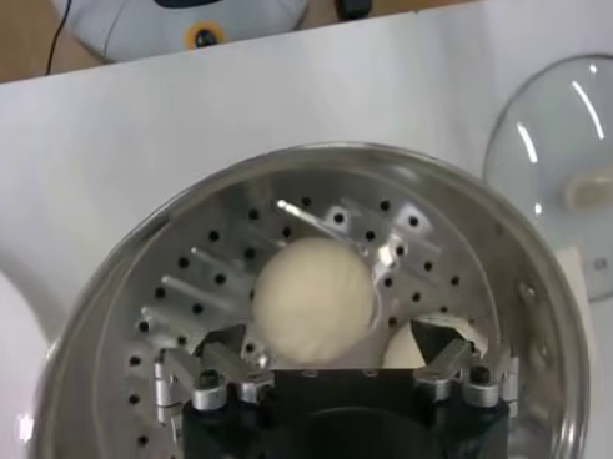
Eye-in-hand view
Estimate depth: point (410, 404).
Approximately 14.6 cm

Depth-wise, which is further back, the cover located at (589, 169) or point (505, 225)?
The cover located at (589, 169)

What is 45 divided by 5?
It is 9

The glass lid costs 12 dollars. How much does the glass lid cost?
12 dollars

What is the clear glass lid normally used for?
Covering

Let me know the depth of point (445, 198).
Approximately 24.8 cm

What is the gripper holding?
The gripper's jaws are apart and not holding anything between them.

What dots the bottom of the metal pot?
Holes

